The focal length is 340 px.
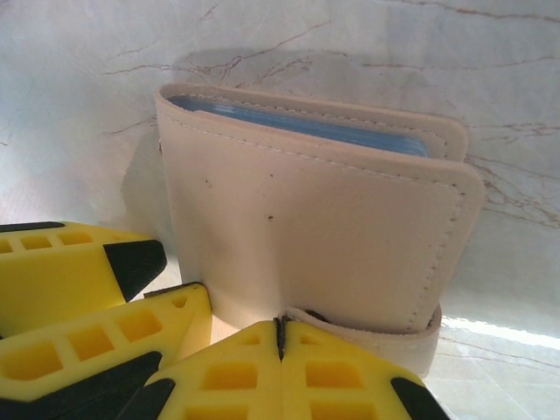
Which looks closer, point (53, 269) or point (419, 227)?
point (419, 227)

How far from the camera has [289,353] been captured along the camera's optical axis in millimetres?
72

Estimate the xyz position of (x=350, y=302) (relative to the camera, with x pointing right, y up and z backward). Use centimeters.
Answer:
(1.7, -2.1, -7.9)

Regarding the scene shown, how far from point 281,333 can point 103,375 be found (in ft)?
0.13

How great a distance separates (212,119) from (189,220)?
35mm

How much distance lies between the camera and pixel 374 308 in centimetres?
7.6

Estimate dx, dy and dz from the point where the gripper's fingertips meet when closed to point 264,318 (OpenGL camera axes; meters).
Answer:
(-0.005, 0.004, -0.007)

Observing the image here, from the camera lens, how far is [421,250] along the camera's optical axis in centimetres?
6.5

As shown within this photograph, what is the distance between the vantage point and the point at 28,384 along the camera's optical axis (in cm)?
6.6

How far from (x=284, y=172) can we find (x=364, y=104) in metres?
0.03

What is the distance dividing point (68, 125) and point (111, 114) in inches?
1.00

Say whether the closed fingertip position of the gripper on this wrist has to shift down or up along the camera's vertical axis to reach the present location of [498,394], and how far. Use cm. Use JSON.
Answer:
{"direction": "down", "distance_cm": 1.8}

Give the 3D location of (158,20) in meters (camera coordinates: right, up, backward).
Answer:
(-0.030, 0.049, -0.088)

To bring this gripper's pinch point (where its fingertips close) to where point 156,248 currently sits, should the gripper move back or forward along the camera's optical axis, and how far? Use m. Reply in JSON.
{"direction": "forward", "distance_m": 0.041}

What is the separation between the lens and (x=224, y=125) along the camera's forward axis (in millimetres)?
72

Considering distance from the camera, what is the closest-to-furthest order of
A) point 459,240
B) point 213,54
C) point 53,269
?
point 459,240, point 213,54, point 53,269

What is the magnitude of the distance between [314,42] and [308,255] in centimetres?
4.7

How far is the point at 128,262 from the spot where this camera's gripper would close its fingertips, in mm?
69

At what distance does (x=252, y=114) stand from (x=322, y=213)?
3.3 centimetres

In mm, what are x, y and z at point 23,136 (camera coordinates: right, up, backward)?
(-105, 31, -142)

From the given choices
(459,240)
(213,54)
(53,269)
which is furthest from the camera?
(53,269)

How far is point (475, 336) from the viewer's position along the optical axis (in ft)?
0.30

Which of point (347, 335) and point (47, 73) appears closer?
point (347, 335)

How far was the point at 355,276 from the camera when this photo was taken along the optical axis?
0.07 m

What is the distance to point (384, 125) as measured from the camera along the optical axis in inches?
2.90

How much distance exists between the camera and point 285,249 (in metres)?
0.08

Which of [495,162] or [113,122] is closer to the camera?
[495,162]
